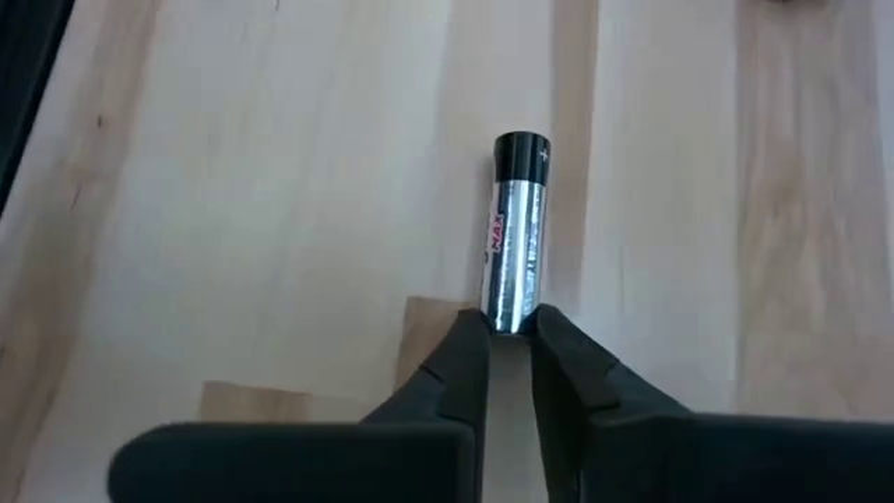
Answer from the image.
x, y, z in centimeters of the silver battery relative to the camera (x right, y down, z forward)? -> (1.3, -0.4, 9.8)
